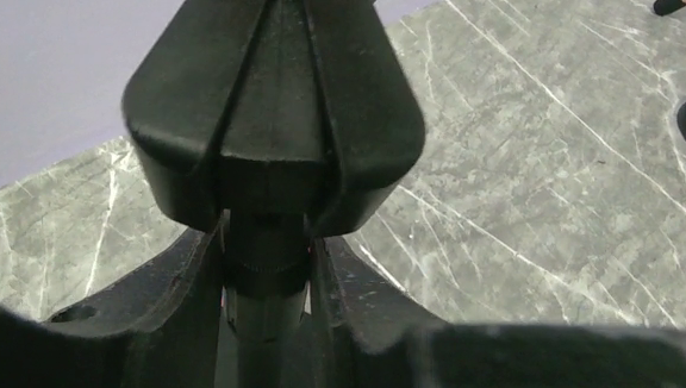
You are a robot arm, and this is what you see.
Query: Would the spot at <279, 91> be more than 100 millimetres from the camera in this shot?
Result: nope
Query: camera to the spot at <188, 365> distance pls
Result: 82 millimetres
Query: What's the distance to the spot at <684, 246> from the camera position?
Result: 352 millimetres
